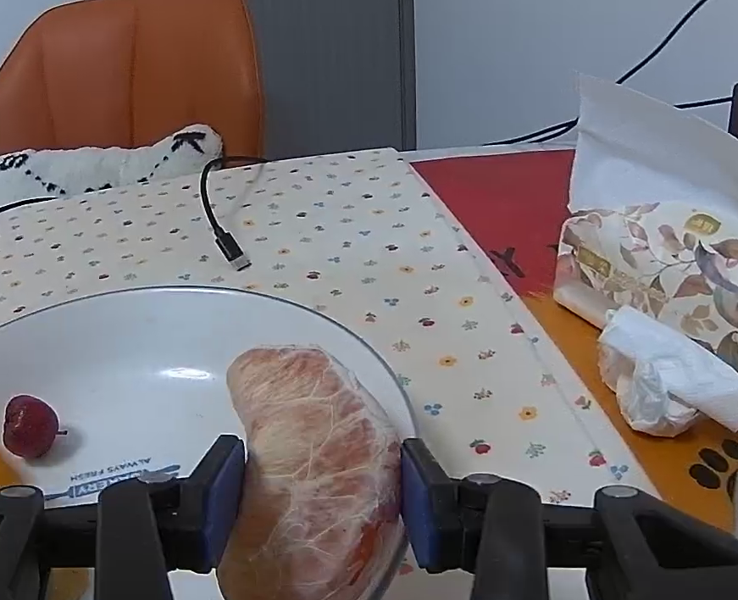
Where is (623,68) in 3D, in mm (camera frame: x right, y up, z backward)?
(411, 367, -907)

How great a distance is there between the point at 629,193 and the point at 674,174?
26 millimetres

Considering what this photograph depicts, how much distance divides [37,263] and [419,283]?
258 mm

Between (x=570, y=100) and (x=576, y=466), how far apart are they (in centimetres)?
99.4

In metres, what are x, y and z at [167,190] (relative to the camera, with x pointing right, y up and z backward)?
(-0.165, 0.091, -0.497)

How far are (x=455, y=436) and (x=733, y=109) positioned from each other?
38.5cm

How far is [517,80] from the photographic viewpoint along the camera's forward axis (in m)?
1.228

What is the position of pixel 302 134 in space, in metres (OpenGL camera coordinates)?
(-0.187, 0.479, -1.780)

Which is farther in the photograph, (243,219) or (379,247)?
(243,219)

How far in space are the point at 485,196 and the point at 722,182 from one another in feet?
0.763

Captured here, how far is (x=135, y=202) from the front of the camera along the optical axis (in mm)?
478

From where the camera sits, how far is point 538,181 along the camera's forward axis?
1.603 ft

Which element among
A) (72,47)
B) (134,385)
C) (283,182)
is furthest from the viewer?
(72,47)

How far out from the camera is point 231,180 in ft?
1.655

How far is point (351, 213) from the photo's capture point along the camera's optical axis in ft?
1.428

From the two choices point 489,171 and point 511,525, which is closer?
point 511,525

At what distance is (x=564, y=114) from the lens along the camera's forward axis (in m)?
1.100

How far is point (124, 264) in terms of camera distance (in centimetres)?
38.4

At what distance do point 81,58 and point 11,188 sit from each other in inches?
9.30

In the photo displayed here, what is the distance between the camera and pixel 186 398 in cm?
25.1

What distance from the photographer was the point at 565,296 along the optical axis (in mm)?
320

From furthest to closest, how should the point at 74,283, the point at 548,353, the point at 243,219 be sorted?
the point at 243,219, the point at 74,283, the point at 548,353

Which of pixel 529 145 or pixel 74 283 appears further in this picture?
pixel 529 145
